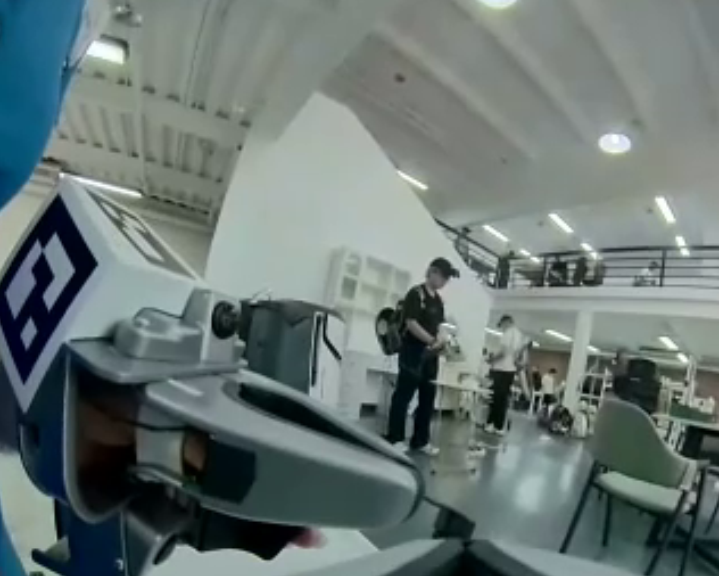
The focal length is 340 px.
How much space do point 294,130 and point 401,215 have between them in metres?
1.651

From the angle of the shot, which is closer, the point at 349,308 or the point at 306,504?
the point at 306,504

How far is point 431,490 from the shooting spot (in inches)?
73.35

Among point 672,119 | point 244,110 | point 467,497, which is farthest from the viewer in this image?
point 672,119

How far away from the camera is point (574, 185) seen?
6144mm

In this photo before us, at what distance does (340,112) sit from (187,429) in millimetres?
4606

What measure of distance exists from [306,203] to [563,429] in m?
4.928

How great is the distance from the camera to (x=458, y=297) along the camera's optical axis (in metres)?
5.033

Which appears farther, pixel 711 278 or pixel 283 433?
pixel 711 278

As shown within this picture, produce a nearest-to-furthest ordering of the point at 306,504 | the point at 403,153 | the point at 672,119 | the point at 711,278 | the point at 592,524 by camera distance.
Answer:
the point at 306,504 < the point at 592,524 < the point at 711,278 < the point at 672,119 < the point at 403,153

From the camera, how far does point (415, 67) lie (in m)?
5.537

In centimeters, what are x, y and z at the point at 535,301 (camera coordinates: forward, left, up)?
(573.7, -318.6, -15.3)

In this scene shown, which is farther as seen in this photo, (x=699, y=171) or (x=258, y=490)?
(x=699, y=171)

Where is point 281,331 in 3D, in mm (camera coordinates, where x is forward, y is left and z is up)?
(2557, 573, -299)

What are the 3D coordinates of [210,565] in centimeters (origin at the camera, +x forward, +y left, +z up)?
(38.9, 23.8, -36.3)

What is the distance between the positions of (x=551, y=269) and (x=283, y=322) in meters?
5.377

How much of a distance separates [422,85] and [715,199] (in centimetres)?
548.3

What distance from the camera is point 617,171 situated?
5.423 meters

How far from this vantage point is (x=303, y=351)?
2.611m

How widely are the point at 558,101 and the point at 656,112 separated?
172.8 centimetres

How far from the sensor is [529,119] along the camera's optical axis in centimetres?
592.2

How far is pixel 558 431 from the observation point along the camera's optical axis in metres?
4.467

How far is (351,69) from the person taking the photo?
5942 mm
